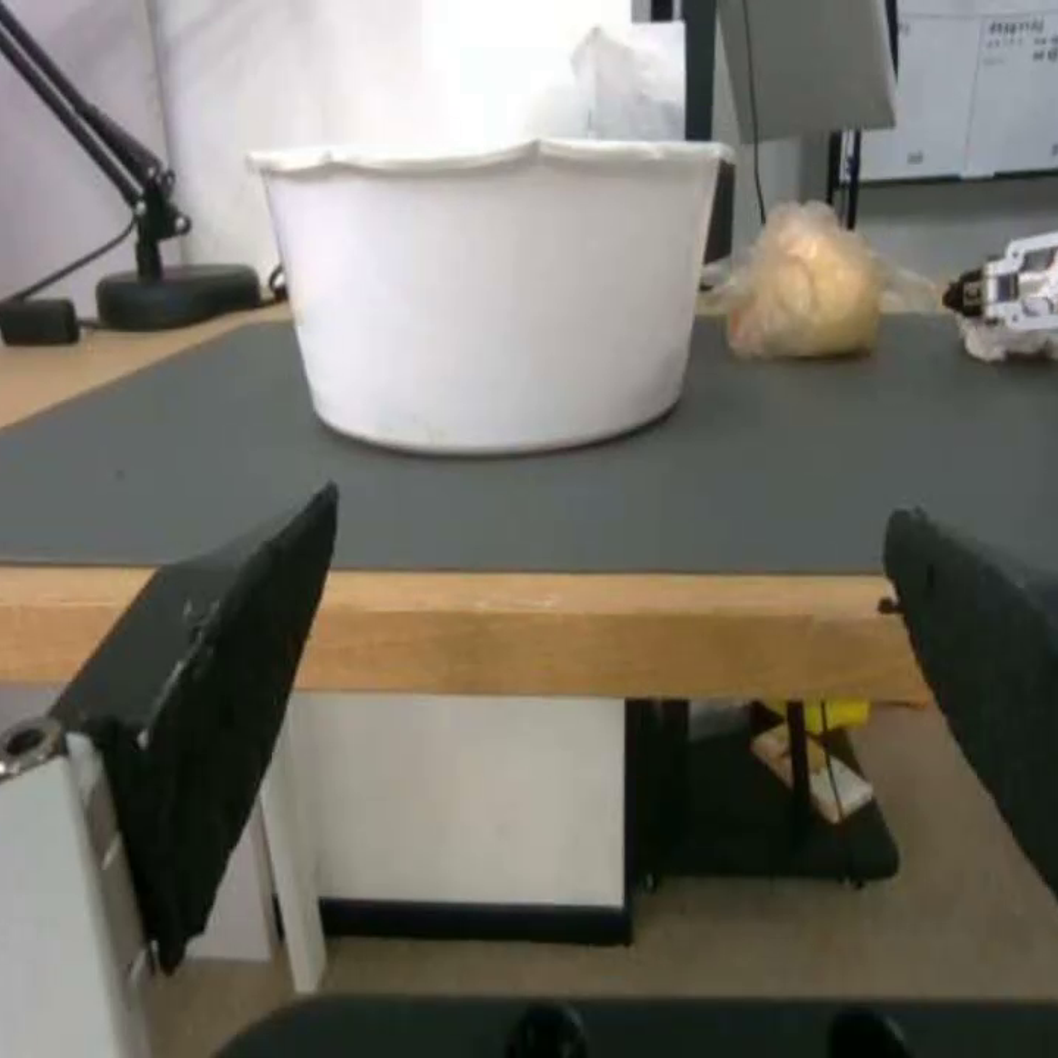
### Report the depth value at the bowl. Give it in inches.
~10.9 in.

### The bowl — real length (inches)?
~7.3 in.

